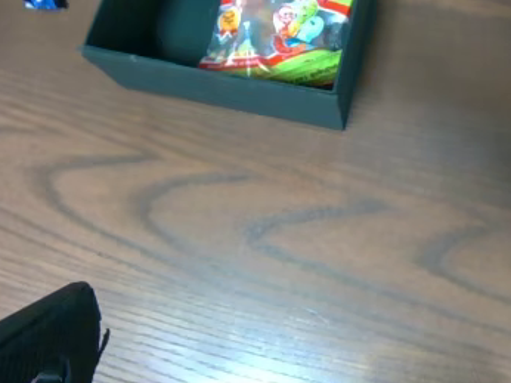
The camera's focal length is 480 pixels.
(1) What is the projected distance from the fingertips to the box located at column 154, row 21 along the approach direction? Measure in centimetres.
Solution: 37.3 centimetres or so.
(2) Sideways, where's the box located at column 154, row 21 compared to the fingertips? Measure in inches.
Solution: 6.3 inches left, more or less.
